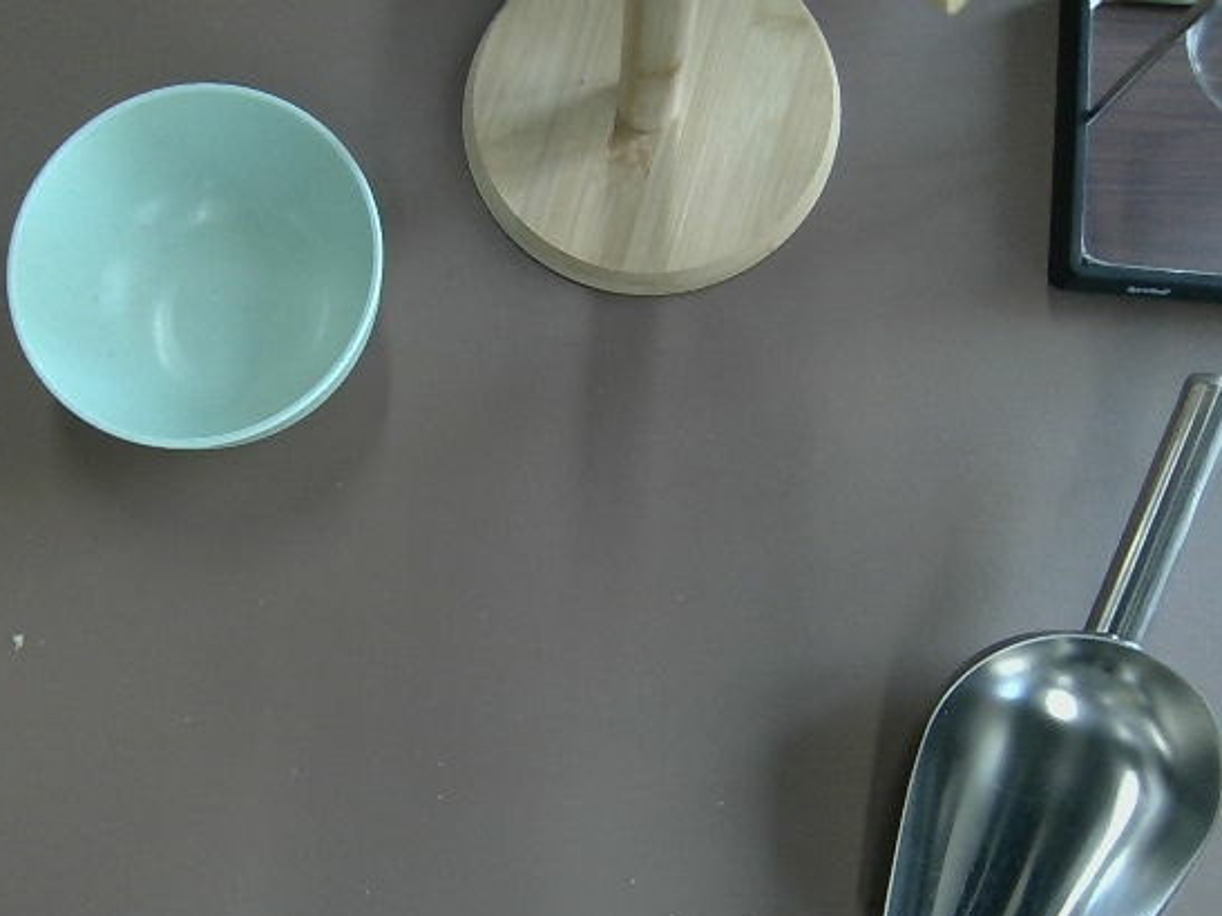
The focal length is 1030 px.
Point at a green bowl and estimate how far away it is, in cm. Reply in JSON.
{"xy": [193, 251], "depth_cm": 41.0}
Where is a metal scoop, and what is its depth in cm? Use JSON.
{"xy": [1062, 794], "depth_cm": 35.3}
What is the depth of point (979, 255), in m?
0.406
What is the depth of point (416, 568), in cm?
40.1
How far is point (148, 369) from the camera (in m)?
0.402
